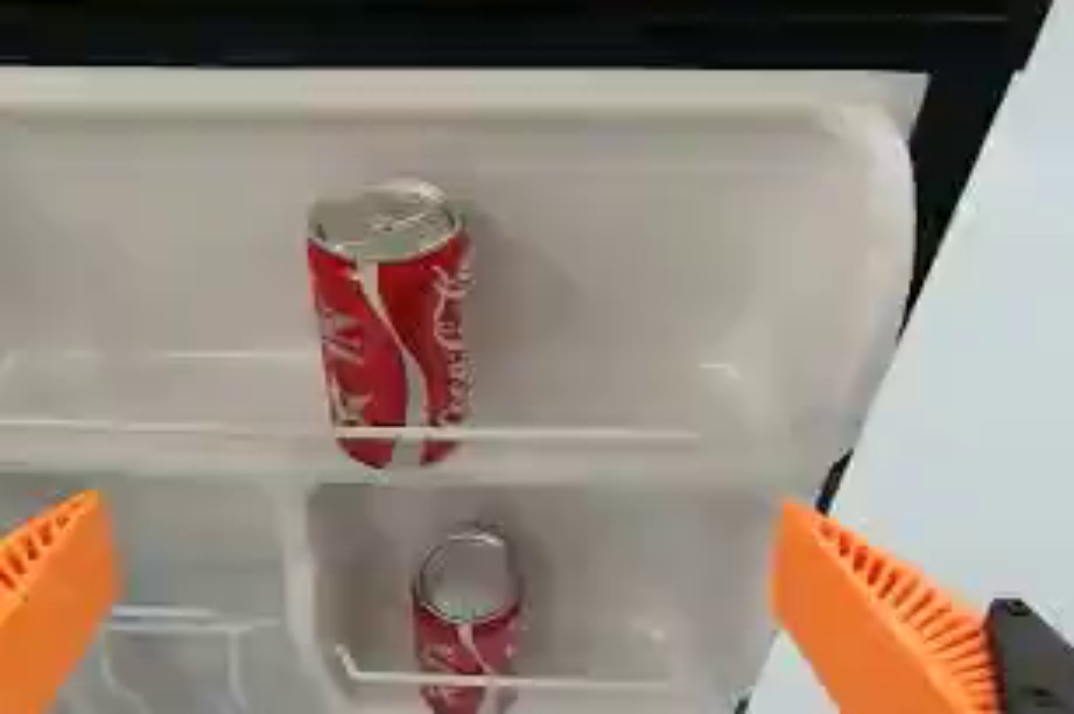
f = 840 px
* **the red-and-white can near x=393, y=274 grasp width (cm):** 5
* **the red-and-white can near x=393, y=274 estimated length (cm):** 10
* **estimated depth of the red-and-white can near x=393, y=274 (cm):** 28
